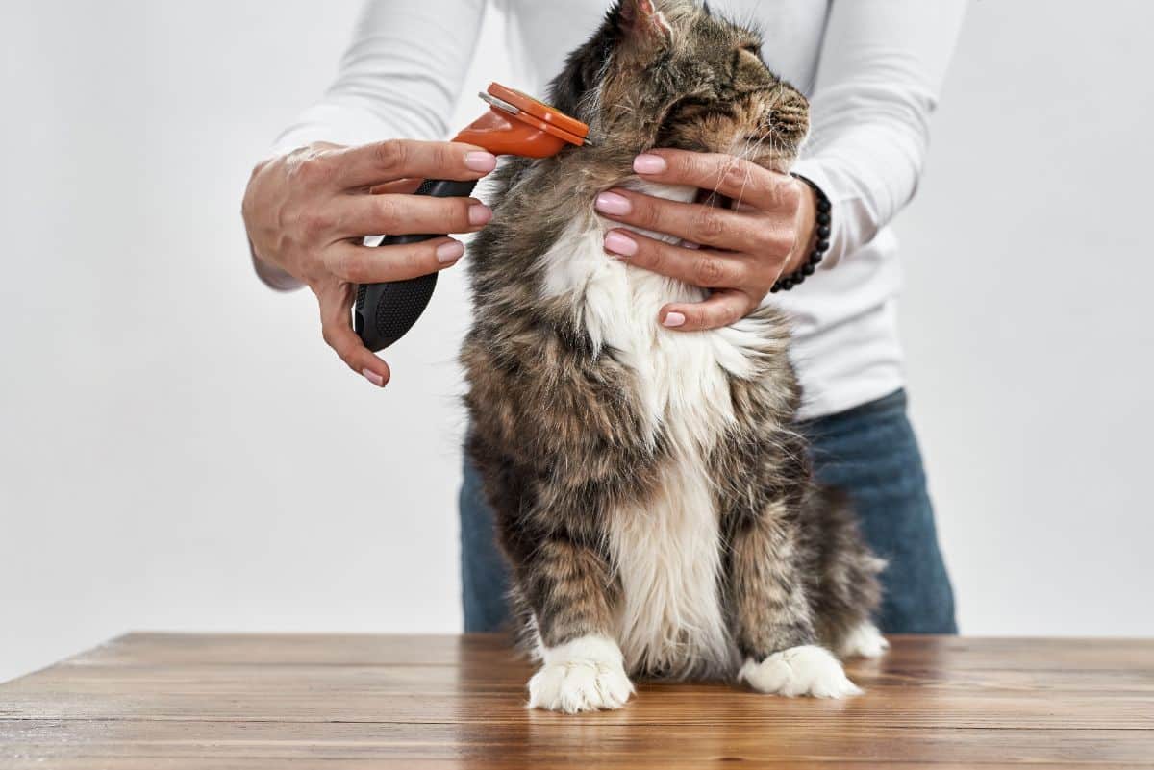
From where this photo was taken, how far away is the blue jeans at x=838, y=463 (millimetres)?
1275 millimetres

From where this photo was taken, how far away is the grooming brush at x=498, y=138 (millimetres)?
948 millimetres

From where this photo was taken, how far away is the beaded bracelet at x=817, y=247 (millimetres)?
1085 millimetres

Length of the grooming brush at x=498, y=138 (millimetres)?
159 millimetres

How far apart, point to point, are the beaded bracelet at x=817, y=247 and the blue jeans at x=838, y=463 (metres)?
0.24 metres

